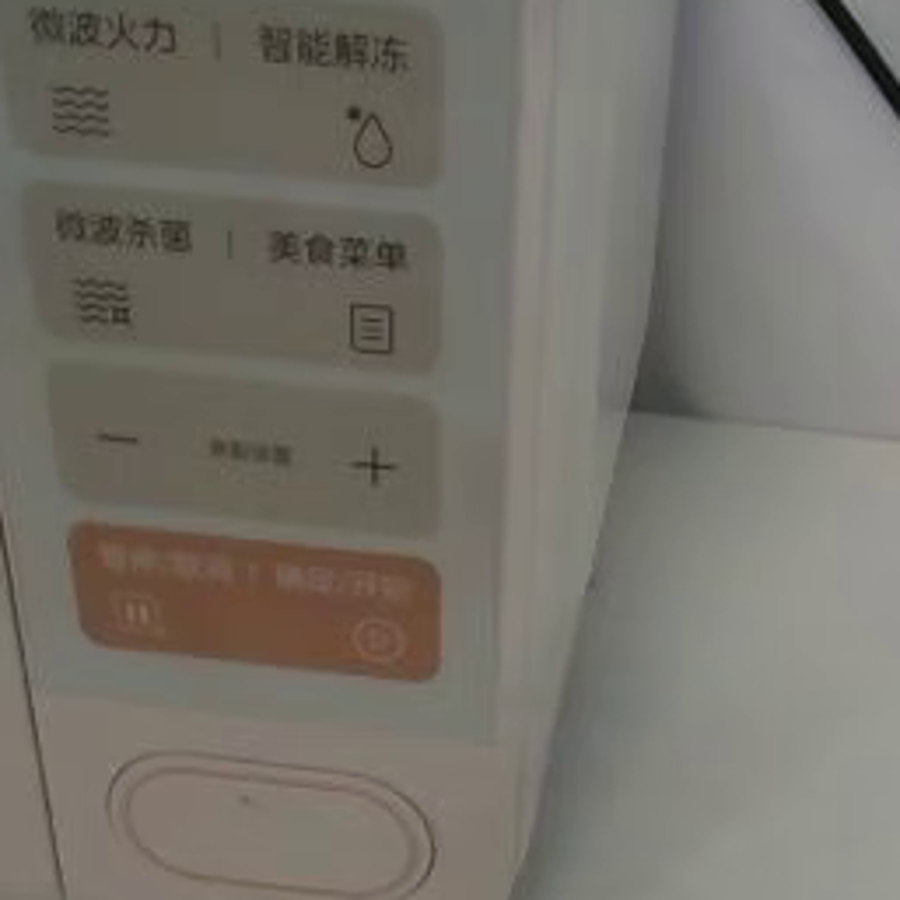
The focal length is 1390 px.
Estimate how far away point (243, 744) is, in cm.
23.0
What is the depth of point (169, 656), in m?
0.222
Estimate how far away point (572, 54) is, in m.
0.188
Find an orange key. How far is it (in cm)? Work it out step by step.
Position in the image: (253, 597)
Endpoints: (73, 581), (439, 621)
Span in pixels = sqrt((439 - 73)^2 + (621 - 581)^2) = 368 px
Physical span ≈ 5.8 cm
Distance from the camera = focal length * physical span / span in pixels = 1390 * 5.8 / 368 = 21.9 cm
